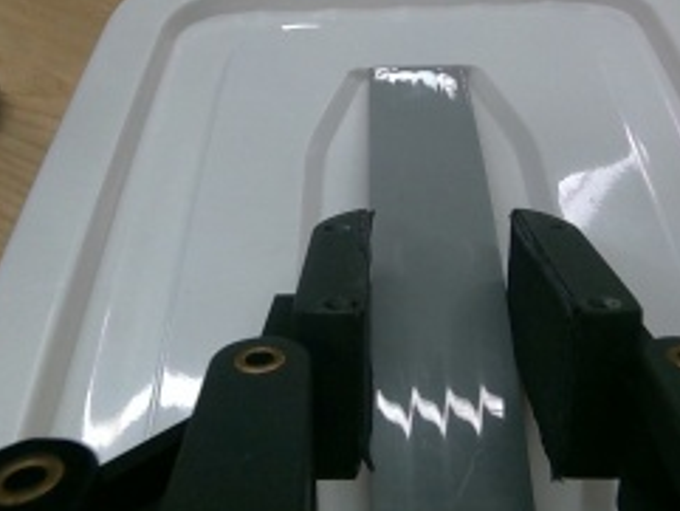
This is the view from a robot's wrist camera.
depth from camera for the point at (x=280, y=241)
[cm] 16.2
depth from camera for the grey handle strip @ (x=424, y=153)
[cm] 15.3
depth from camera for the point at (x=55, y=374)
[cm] 13.2
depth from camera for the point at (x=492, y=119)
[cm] 17.6
